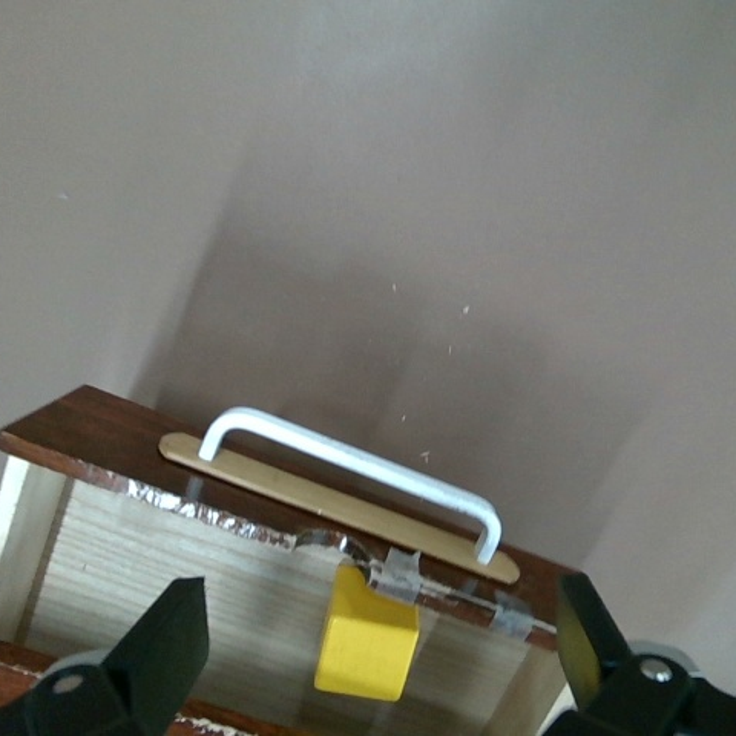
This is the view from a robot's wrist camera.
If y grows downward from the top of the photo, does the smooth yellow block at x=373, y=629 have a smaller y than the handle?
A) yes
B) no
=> B
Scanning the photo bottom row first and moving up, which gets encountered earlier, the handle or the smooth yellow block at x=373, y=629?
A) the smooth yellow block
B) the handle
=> A
